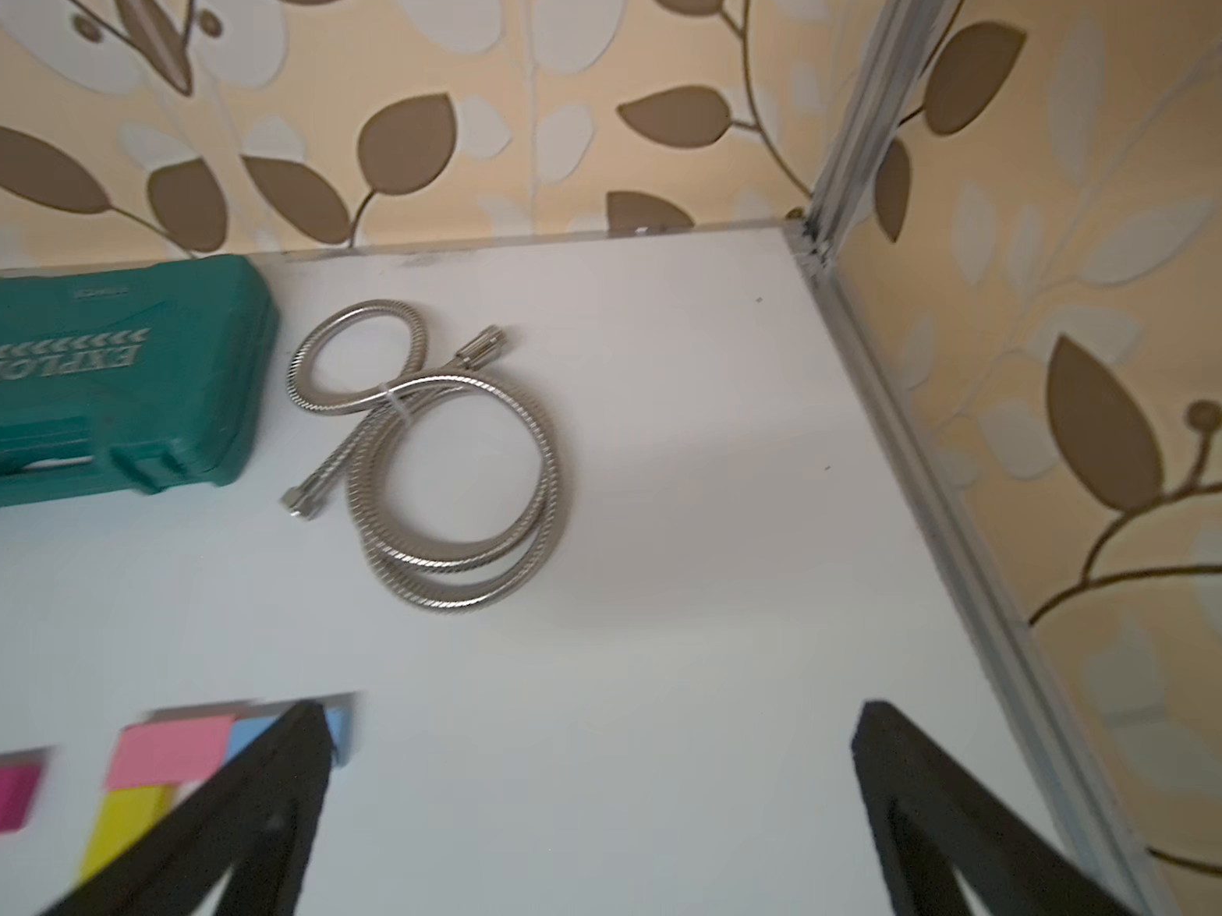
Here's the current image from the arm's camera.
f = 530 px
Input: What is the distance between the pink block at pixel [169, 751] and the small yellow block at pixel [133, 810], measured point to point (cm)? Number only.
Output: 3.1
Input: The pink block at pixel [169, 751] — depth (cm)? Number only.
Output: 29.5
Input: Length of the pink block at pixel [169, 751] (cm)? Number only.
Output: 6.2
Input: What's the distance to the small yellow block at pixel [133, 810] from the camera position (cm)? Number only.
Output: 28.8
